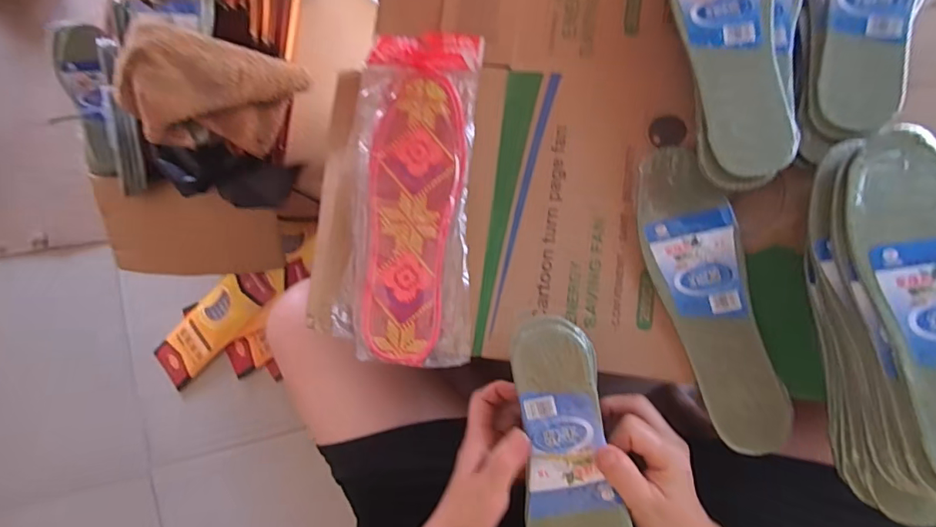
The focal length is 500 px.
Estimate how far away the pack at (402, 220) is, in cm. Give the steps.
Opposite edges: (421, 35), (404, 365)
Actual size ≈ 30.1 cm
Apparent size = √((421 - 404)² + (365 - 35)²) = 330 px
Depth = focal length · actual size / apparent size = 500 · 30.1 / 330 = 45.6 cm
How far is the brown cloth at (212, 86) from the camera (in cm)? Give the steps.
Opposite edges: (115, 67), (283, 123)
Actual size ≈ 22.6 cm
Apparent size = √((283 - 115)² + (123 - 67)²) = 177 px
Depth = focal length · actual size / apparent size = 500 · 22.6 / 177 = 63.8 cm
